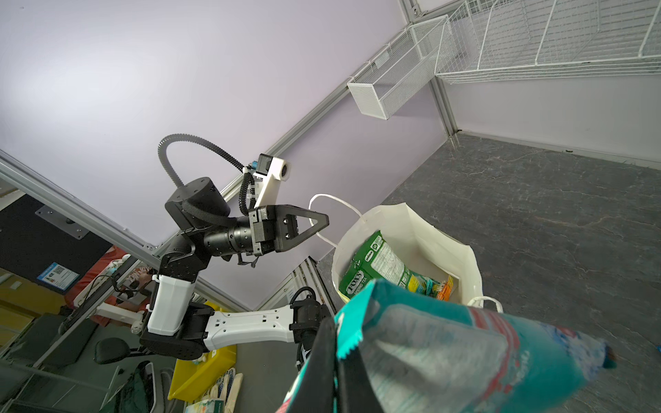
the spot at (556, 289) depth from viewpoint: 42.5 cm
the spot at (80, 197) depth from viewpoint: 56.9 cm
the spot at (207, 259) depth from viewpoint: 37.6 cm
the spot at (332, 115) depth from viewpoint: 71.8 cm
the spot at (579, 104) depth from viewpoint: 51.0 cm
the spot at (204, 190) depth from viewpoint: 33.0 cm
